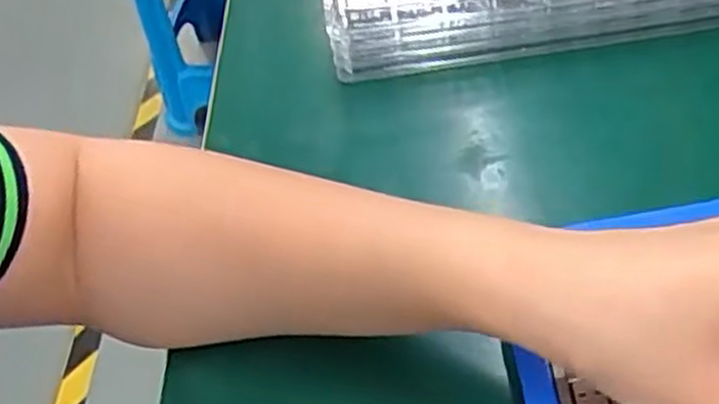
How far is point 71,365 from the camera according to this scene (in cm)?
127.9

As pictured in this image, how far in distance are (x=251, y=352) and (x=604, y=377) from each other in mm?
162

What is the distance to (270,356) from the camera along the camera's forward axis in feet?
1.114

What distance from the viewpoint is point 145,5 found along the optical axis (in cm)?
153.9

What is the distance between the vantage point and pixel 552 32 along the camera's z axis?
1.408ft

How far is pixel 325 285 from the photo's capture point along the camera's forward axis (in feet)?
0.917

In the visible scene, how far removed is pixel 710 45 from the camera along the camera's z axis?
0.428 m

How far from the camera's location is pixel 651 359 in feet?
0.720

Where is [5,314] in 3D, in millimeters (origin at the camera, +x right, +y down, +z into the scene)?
(-134, 44, 342)

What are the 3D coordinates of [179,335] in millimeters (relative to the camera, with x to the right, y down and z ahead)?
(-68, 53, 331)

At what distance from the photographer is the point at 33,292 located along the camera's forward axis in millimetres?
335

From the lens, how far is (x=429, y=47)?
43.8cm

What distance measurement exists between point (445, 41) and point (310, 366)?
19.8cm

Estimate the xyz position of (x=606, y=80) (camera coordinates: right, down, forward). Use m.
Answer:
(0.141, -0.070, 0.429)
